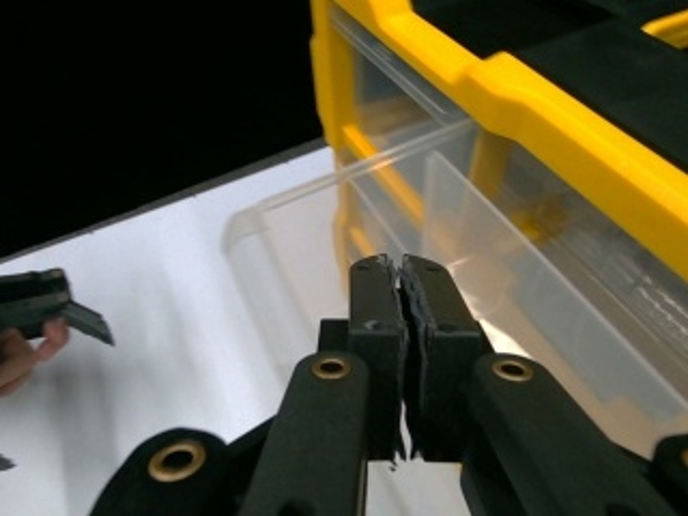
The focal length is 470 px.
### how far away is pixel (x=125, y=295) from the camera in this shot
49.4 cm

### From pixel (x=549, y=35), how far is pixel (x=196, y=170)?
103.8 cm

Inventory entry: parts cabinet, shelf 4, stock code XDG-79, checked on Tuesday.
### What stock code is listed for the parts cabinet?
The stock code listed is XDG-79.

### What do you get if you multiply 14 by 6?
Multiplying 14 by 6 gives 84.

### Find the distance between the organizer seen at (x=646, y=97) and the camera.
13.8 cm

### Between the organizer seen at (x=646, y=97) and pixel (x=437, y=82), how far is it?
6.9 cm

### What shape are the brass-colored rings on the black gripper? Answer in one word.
Round

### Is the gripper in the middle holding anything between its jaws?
No, its jaws look closed with nothing visible between them.

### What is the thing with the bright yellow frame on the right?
It looks like a storage organizer with clear plastic drawers.

